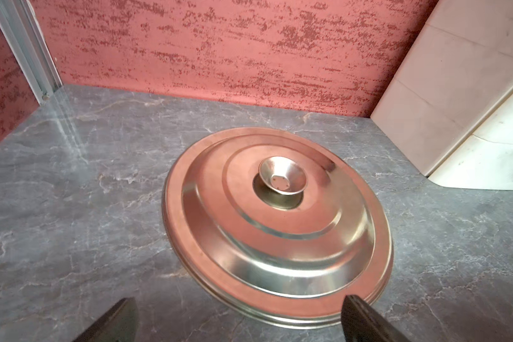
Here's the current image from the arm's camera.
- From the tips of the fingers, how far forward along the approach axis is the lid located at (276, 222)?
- 113 mm
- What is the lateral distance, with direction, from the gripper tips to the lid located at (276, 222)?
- Right 37 mm
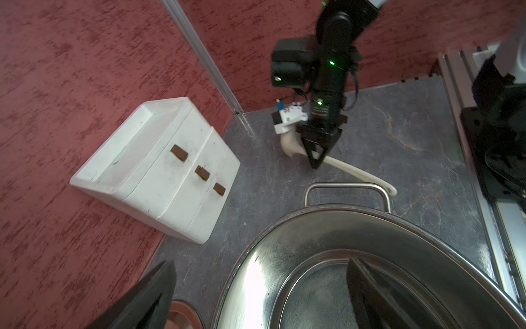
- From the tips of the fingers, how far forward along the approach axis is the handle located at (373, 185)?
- 117 mm
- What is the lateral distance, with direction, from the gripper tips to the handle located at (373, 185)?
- Right 130 mm
